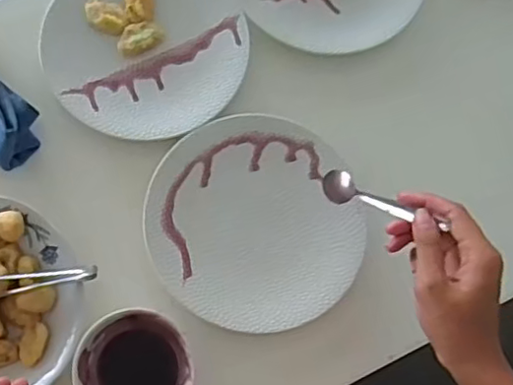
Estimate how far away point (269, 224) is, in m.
0.57
